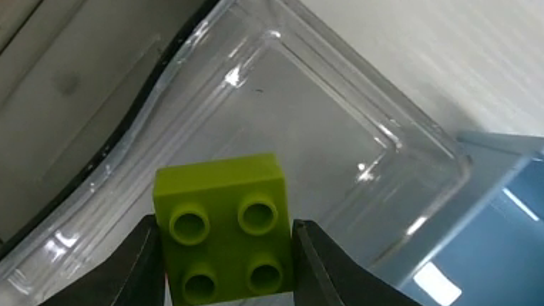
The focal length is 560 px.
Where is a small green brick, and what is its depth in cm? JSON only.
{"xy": [220, 209], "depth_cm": 13.6}
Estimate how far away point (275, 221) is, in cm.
13.5
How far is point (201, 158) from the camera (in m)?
0.220
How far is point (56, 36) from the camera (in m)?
0.223
